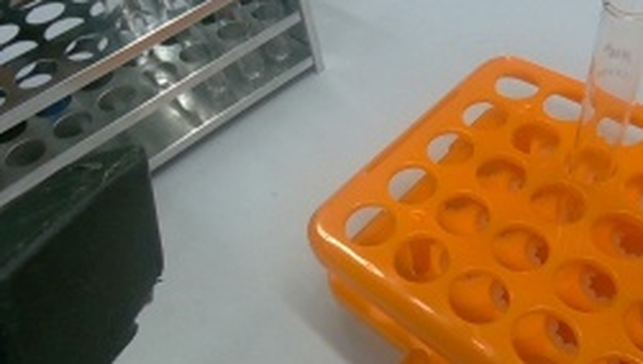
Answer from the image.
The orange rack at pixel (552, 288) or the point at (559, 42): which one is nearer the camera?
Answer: The orange rack at pixel (552, 288)
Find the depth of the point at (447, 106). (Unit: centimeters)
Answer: Around 22 centimeters
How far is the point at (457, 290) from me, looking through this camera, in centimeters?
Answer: Around 17 centimeters
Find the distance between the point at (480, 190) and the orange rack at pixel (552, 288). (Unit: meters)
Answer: Around 0.04 meters
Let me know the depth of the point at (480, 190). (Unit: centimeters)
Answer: Around 19 centimeters
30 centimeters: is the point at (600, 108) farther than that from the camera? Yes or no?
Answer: No
